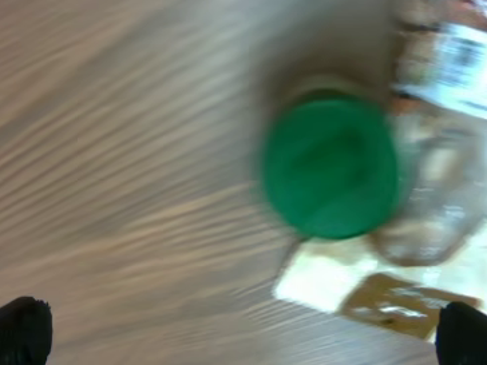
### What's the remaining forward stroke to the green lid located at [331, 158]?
9.7 centimeters.

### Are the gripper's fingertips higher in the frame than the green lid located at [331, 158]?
No.

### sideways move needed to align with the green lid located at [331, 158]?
3.6 centimeters to the right.

